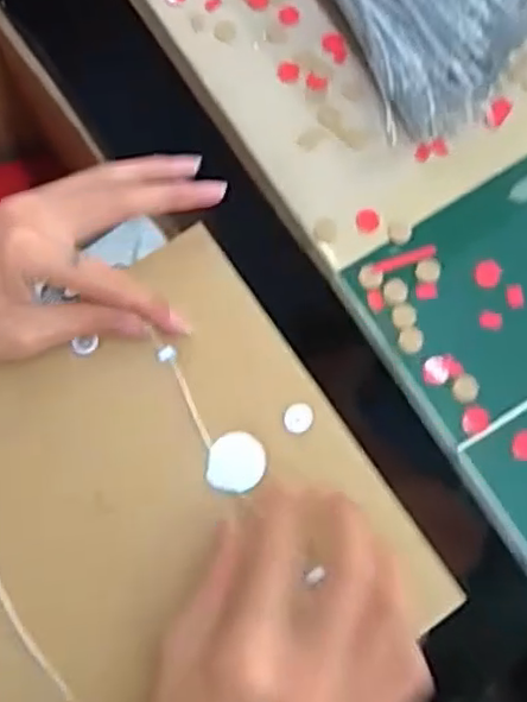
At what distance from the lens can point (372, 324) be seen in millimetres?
443

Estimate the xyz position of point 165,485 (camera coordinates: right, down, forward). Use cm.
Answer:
(-4.8, 6.1, 35.7)

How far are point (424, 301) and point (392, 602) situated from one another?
19.8 centimetres

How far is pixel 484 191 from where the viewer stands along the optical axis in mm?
457

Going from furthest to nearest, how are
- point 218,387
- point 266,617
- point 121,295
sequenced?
point 218,387
point 121,295
point 266,617

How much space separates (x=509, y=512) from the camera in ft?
1.406

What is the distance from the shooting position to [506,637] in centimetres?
89.4

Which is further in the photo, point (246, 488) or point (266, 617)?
point (246, 488)

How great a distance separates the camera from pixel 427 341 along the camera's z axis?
440 millimetres

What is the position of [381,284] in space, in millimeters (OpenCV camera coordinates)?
(67, -42, 443)

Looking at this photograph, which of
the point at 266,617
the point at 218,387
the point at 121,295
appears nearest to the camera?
the point at 266,617

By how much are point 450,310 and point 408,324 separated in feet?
0.084

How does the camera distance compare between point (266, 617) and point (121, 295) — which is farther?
point (121, 295)

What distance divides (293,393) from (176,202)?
110 millimetres

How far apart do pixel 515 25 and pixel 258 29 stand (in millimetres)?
155

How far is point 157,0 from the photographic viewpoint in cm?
46.0

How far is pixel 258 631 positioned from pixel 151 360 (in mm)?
134

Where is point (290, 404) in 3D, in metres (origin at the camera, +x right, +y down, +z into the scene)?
(0.011, 0.024, 0.370)

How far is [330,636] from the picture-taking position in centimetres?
28.8

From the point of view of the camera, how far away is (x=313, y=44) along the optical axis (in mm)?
465

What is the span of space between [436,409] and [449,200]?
0.126 metres

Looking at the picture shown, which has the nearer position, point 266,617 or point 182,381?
point 266,617

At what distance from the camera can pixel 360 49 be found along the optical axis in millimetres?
457
